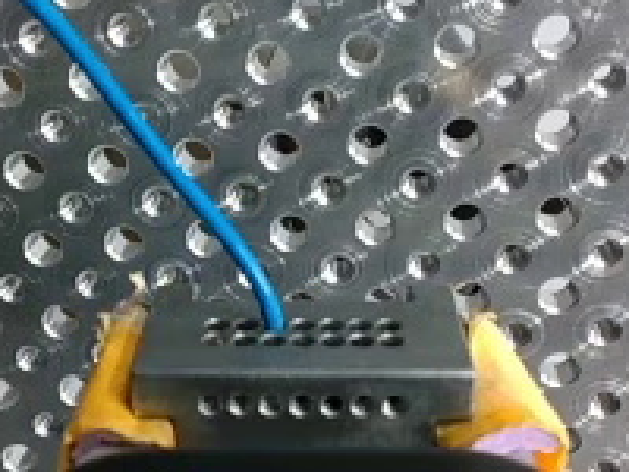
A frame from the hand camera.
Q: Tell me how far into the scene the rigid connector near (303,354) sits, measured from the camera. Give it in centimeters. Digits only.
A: 11.7
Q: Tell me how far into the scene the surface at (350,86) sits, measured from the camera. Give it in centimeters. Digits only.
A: 20.4
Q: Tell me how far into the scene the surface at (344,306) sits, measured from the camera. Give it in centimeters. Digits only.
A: 12.6
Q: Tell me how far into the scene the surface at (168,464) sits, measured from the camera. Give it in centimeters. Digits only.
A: 8.2
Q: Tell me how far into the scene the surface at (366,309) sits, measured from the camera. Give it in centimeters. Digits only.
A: 12.5
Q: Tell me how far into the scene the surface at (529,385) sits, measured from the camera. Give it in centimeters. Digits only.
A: 12.3
